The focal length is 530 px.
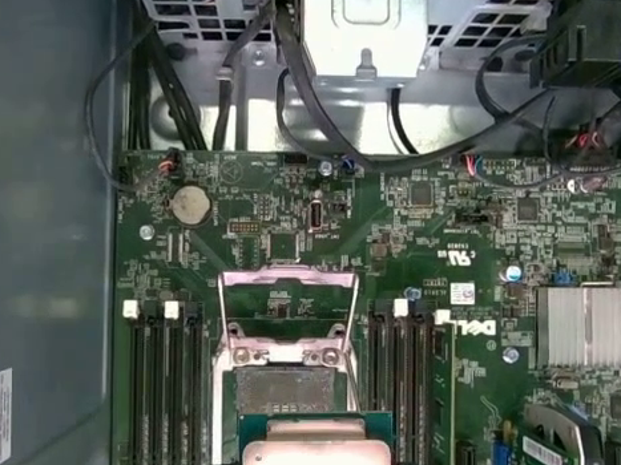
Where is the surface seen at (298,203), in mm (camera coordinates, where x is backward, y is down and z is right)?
(-283, -15, -7)

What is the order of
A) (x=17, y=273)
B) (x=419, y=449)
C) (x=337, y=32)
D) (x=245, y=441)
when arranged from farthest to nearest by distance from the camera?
1. (x=419, y=449)
2. (x=337, y=32)
3. (x=17, y=273)
4. (x=245, y=441)

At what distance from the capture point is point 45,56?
0.194 meters

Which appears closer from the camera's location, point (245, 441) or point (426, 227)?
point (245, 441)

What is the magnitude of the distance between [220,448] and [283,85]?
0.198 metres

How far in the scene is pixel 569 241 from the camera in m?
0.291

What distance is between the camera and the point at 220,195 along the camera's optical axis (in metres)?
0.281

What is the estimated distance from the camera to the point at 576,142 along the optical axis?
294 millimetres

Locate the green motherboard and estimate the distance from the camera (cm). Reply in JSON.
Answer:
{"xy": [463, 238], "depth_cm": 28.8}

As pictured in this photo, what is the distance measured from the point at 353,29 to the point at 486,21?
0.103 metres

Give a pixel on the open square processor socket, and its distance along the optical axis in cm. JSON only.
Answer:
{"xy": [289, 377], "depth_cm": 27.0}

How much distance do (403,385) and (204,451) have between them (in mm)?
110

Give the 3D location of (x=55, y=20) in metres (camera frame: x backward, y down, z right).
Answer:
(-0.203, -0.081, -0.098)

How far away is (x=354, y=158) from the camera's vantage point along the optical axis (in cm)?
26.0

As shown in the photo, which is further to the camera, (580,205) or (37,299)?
(580,205)

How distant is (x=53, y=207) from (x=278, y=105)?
136 millimetres

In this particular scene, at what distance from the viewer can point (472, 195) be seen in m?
0.291

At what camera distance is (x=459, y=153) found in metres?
0.293

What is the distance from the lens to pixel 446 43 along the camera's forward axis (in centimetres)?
30.0
